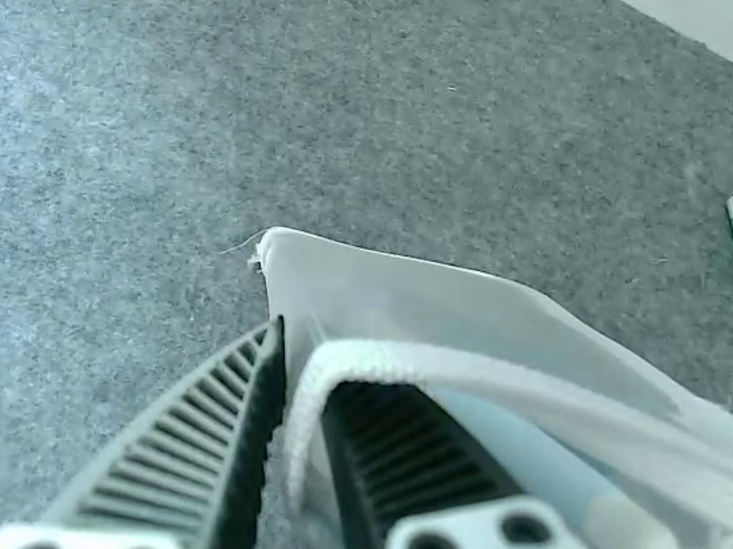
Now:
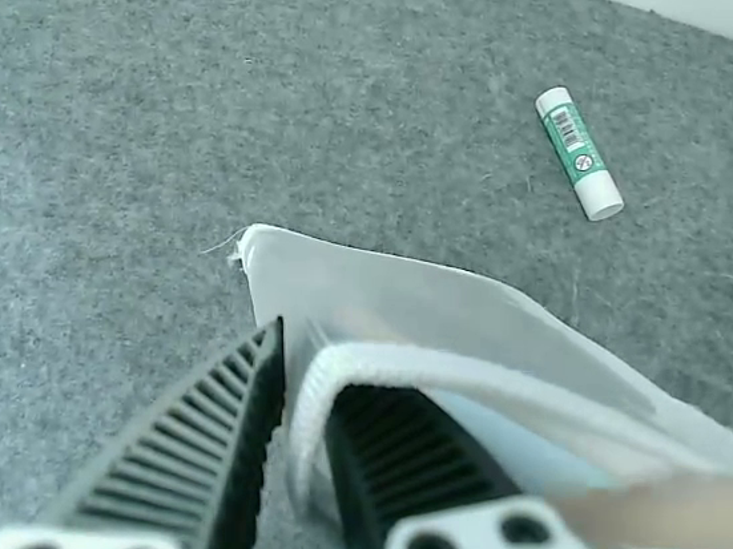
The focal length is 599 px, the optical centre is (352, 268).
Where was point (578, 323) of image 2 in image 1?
hidden
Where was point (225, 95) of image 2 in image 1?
[425, 116]
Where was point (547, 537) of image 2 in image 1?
on the gripper
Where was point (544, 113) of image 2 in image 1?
out of view
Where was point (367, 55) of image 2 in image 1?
[567, 110]
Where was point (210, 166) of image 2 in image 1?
[397, 180]
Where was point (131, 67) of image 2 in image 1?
[346, 70]
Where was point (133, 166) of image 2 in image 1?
[328, 163]
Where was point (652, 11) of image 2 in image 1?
out of view
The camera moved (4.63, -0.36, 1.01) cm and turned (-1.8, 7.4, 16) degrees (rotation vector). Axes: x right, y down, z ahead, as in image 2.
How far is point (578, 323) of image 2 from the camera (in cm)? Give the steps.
Match in image 1: hidden, so can't triangulate
Depth by eye ≈ 34.9 cm
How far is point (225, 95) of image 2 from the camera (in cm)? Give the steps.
Match in image 1: (425, 116)
Lens distortion: small
Corrected for the turn = (425, 116) rotated by (1.8, -7.4, -16) degrees = (301, 93)
Disparity in x = 301 − 225 = 76 px
Pixels from centre = 301 − 352 = -51 px
Depth = (focal length × move right − pixels from centre × move ahead) ÷ disparity = (599 × 4.63 − (-51) × 1.01) ÷ 76 = (2773.37 − (-51.51)) ÷ 76 = 2824.88 ÷ 76 = 37.2 cm
